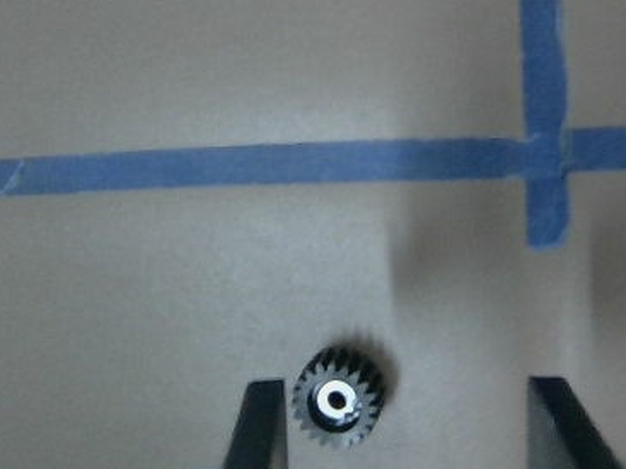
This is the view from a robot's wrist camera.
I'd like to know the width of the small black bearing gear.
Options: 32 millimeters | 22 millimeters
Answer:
22 millimeters
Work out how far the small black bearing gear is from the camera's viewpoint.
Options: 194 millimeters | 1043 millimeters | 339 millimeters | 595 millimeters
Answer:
194 millimeters
